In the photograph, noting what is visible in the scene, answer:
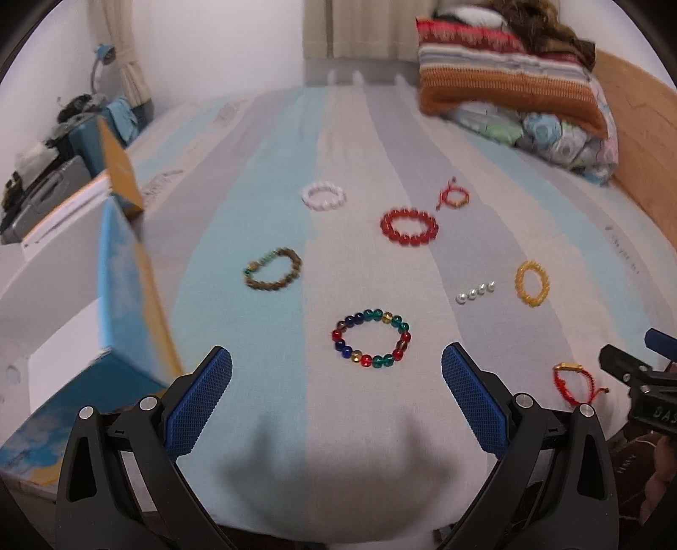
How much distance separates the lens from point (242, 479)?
5.95 inches

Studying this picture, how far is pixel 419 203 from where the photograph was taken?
0.37 meters

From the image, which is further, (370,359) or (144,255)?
(144,255)

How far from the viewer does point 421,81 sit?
2.147 feet

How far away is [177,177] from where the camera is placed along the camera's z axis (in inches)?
19.34

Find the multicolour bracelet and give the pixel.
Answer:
(371,337)

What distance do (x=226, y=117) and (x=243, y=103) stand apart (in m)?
0.14

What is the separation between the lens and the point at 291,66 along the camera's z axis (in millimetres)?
871

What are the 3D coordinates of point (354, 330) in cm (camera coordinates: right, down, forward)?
(1.6, 4.7, 23.6)

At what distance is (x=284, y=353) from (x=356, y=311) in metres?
0.08

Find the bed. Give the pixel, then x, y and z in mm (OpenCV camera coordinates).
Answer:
(275,169), at (-117, -209, 460)

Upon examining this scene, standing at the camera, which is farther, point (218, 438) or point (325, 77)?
point (325, 77)

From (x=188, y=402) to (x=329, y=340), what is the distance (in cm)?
17.0

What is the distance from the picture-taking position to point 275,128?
648mm

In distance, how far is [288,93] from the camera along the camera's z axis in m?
0.89

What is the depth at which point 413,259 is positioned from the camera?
294mm

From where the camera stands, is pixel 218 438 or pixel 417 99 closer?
pixel 218 438

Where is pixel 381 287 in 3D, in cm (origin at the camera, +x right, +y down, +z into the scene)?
(4.7, 0.9, 26.8)

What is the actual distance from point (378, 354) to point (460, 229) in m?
0.22
